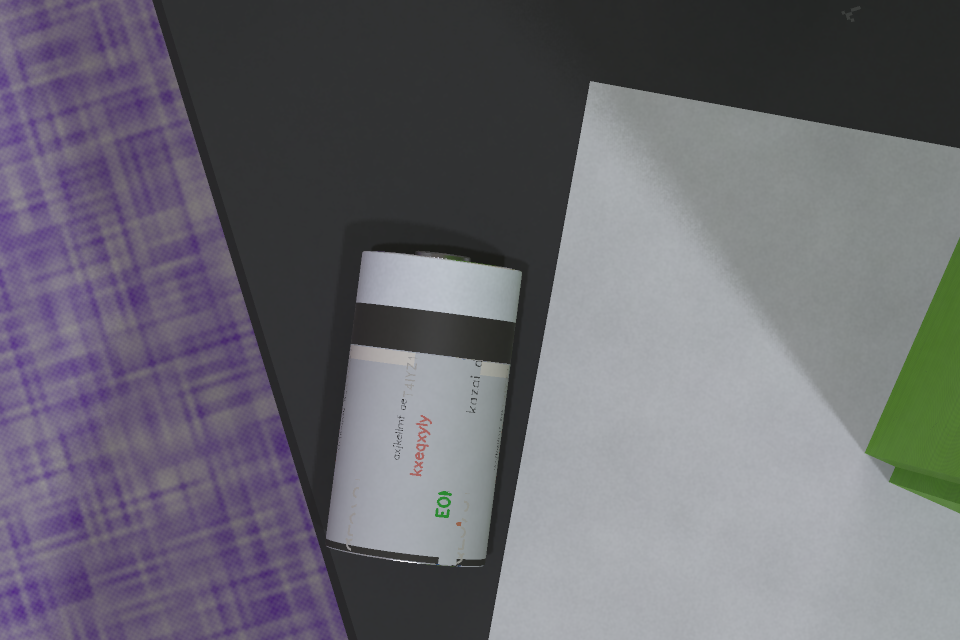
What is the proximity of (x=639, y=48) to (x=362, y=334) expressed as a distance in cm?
8.7

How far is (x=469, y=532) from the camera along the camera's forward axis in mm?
565

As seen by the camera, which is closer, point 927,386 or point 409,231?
point 927,386

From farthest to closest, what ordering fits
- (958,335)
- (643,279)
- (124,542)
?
(124,542), (643,279), (958,335)

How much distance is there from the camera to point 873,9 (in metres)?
0.593

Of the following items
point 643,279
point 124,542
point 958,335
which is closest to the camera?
point 958,335

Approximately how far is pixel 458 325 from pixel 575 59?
0.069 m

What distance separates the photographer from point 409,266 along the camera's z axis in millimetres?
561

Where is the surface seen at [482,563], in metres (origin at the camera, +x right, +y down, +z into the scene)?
(0.001, 0.049, 0.571)

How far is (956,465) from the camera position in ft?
1.579

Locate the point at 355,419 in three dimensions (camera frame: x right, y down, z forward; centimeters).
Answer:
(-2.5, 2.0, 56.6)

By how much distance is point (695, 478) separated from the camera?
23.28 inches

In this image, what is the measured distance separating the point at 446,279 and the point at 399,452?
3.6 centimetres

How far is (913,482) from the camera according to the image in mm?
561

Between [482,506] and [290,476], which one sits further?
[290,476]

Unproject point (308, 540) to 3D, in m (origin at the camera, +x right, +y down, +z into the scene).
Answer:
(-0.079, 0.101, 1.290)

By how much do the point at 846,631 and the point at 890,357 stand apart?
58 mm

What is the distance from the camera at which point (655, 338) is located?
592mm

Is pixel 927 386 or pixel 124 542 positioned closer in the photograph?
pixel 927 386

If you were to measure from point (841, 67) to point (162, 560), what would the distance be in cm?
74.9

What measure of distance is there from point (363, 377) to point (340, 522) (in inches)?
1.17

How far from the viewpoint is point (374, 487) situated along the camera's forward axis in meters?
0.561

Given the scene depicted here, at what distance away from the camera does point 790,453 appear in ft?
1.940
